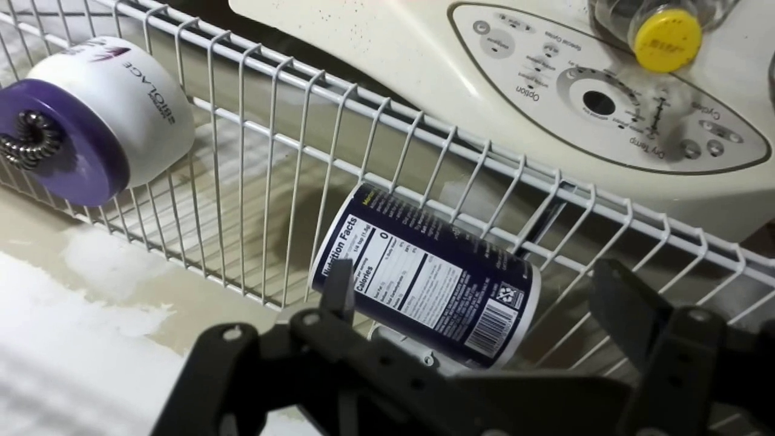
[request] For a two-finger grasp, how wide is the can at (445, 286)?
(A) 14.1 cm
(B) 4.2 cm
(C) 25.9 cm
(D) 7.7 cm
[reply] D
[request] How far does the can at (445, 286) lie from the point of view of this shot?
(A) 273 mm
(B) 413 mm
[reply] A
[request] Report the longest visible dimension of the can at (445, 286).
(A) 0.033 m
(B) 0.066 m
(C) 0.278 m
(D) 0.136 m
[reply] D
